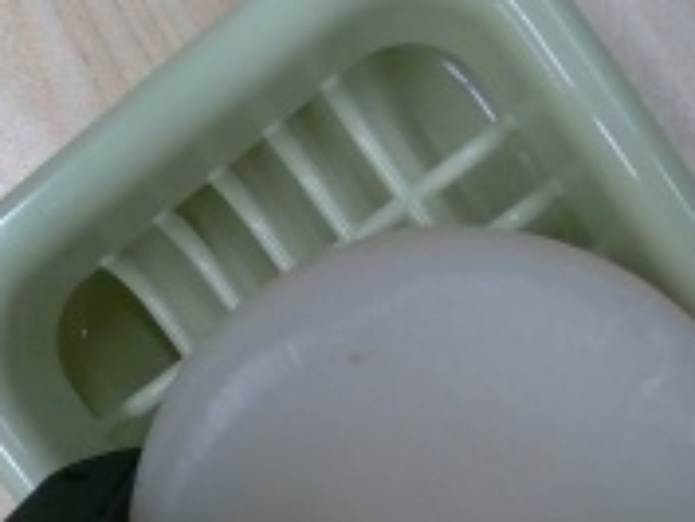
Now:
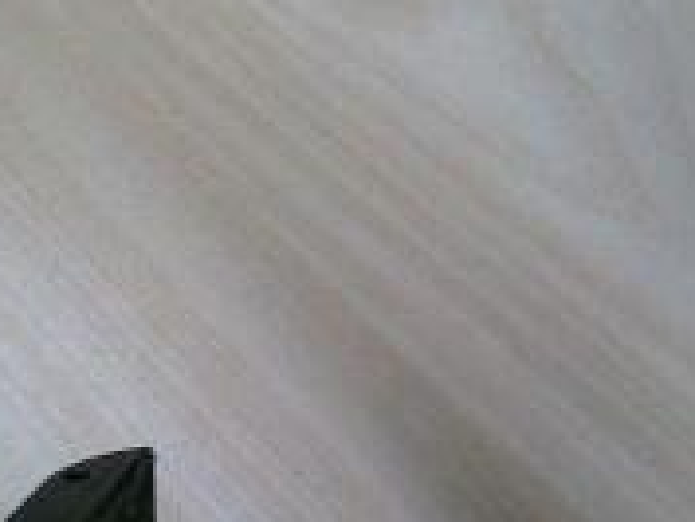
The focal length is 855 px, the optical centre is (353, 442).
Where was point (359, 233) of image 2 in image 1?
out of view
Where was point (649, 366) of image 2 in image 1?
out of view
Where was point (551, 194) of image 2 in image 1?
out of view
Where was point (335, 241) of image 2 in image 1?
out of view
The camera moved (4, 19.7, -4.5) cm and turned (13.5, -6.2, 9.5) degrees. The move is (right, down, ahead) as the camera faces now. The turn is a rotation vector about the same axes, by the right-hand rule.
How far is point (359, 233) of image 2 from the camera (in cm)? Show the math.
Match in image 1: out of view, so can't triangulate
Depth ≈ 16.5 cm
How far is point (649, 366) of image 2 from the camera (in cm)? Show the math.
Match in image 1: out of view, so can't triangulate
Depth ≈ 15.7 cm
